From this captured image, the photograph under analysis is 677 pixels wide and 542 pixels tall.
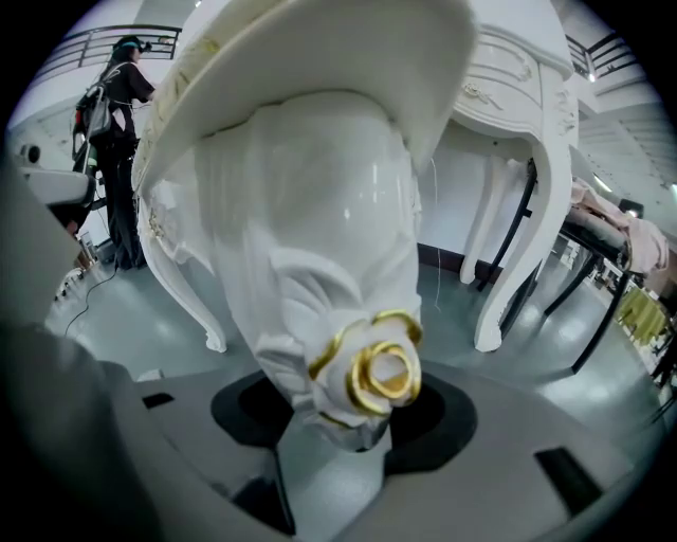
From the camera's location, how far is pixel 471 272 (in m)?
0.63

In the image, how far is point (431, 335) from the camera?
458 millimetres

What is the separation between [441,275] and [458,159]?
524 mm

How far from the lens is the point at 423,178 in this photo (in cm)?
60.3

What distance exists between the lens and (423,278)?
0.66 metres

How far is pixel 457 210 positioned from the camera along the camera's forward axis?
0.60 m

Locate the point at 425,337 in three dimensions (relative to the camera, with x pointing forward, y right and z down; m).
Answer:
(0.453, 0.264, 0.198)

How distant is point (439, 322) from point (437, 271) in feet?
0.98

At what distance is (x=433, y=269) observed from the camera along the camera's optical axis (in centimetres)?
71.1

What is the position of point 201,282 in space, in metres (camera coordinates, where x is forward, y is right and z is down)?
(0.609, -0.655, 0.036)

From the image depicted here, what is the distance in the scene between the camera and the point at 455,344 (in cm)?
42.3

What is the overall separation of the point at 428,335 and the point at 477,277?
462mm

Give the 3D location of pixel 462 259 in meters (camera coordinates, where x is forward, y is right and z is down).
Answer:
(0.671, 0.587, -0.070)

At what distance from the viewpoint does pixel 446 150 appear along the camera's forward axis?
0.51 meters

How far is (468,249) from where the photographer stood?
630mm
